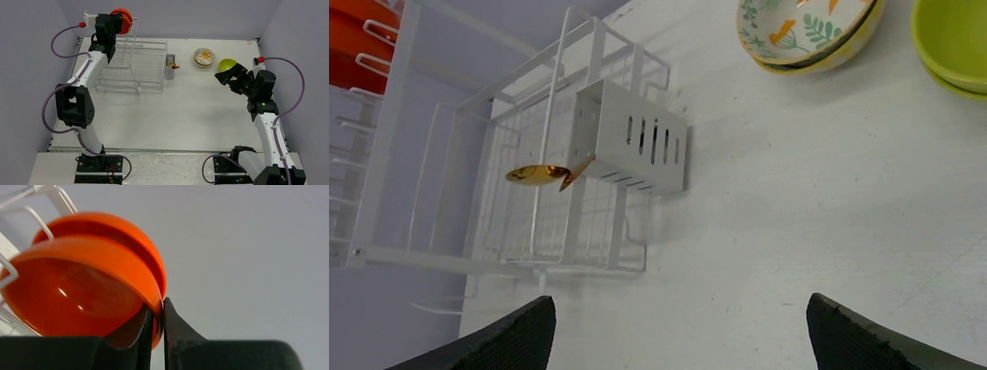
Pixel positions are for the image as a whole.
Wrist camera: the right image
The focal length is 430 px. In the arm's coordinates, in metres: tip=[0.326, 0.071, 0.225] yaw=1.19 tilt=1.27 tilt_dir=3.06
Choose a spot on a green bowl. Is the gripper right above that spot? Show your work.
Green bowl: pixel (971, 27)
Spot straight below the gripper: (893, 324)
Gap right in the image: about 0.081 m
Gap up in the image: about 0.180 m
Image right, in the arm's axes = (cos(yaw), sin(yaw)) = (cos(1.19), sin(1.19)) = (0.372, 0.928)
Image up, in the arm's axes = (-sin(yaw), cos(yaw)) = (-0.928, 0.372)
Move = gap right * image right + gap up * image up = 0.081 * (0.372, 0.928) + 0.180 * (-0.928, 0.372) = (-0.137, 0.142) m
New position = tip + move = (0.326, 0.071) + (-0.137, 0.142) = (0.189, 0.213) m
Length of the move = sqrt((-0.137)^2 + 0.142^2) = 0.197 m
Lined up (within 0.02 m)? 0.197 >= 0.02, so no
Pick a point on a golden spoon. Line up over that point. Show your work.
Golden spoon: pixel (540, 174)
Spot straight below the gripper: (893, 324)
Gap right in the image: about -0.200 m
Gap up in the image: about 0.119 m
Image right, in the arm's axes = (cos(yaw), sin(yaw)) = (cos(1.19), sin(1.19)) = (0.372, 0.928)
Image up, in the arm's axes = (-sin(yaw), cos(yaw)) = (-0.928, 0.372)
Move = gap right * image right + gap up * image up = -0.200 * (0.372, 0.928) + 0.119 * (-0.928, 0.372) = (-0.185, -0.141) m
New position = tip + move = (0.326, 0.071) + (-0.185, -0.141) = (0.141, -0.070) m
Length of the move = sqrt((-0.185)^2 + (-0.141)^2) = 0.233 m
Lined up before the move (within 0.02 m)? 0.233 >= 0.02, so no
